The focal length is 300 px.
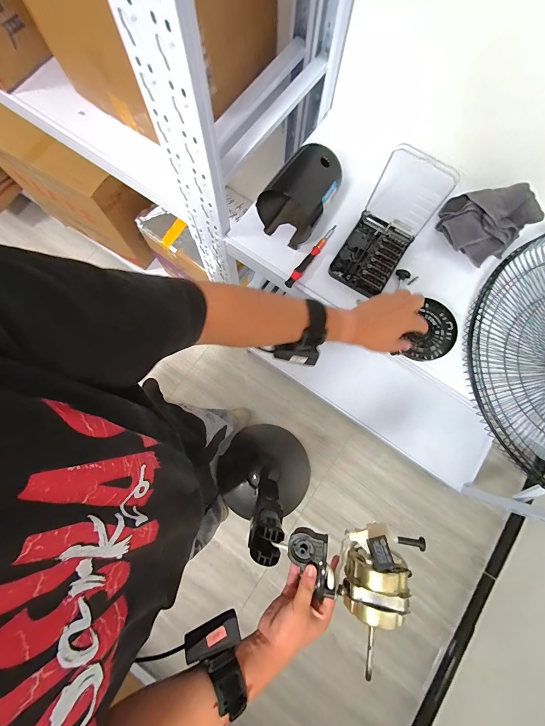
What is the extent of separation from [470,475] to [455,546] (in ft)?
1.260

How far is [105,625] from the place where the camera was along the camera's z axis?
0.809 feet

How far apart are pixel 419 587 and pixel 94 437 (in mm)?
1692

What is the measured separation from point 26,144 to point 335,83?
3.612 feet

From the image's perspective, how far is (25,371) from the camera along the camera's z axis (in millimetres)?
177

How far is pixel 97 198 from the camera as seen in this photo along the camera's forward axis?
3.496 ft

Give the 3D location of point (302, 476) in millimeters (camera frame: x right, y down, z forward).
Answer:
(128, 480, 1281)

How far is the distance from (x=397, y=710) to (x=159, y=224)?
206.7 centimetres

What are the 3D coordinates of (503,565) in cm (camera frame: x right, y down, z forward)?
(93.7, 82.4, 122.9)

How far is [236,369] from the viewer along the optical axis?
1495 millimetres

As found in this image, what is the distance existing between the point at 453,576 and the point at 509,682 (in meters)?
0.326

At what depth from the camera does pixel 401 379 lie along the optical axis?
1.267m

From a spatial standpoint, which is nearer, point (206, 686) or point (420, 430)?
point (206, 686)

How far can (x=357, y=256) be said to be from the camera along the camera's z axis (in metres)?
0.587

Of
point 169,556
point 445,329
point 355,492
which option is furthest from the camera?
point 355,492

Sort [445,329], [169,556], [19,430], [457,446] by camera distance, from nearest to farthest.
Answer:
1. [19,430]
2. [169,556]
3. [445,329]
4. [457,446]

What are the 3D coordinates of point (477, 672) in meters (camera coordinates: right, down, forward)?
(0.745, 1.127, 1.102)

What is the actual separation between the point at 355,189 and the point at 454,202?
0.668ft

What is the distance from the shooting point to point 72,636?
21.6cm

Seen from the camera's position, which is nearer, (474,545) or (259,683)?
(259,683)

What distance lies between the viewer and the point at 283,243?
1.931 ft

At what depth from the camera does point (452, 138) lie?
0.598m
